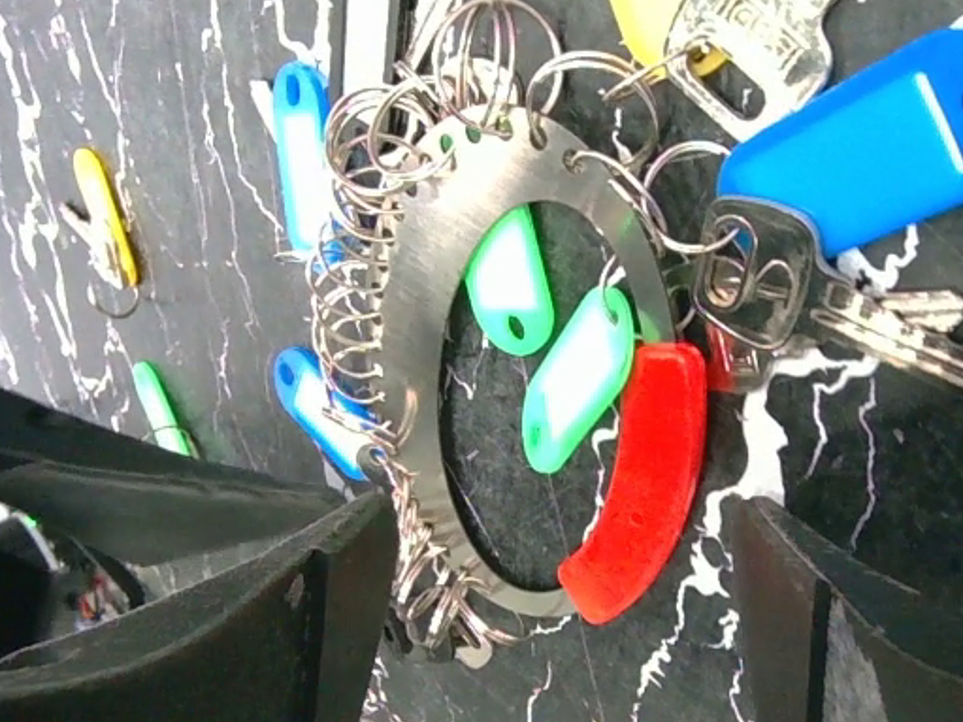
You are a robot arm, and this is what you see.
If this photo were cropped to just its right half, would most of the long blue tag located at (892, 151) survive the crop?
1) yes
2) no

1)

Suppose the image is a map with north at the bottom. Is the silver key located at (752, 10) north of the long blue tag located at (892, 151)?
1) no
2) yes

1)

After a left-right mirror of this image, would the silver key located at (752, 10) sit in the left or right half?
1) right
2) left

2)

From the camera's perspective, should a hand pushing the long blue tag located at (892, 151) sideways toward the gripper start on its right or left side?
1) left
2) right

2)

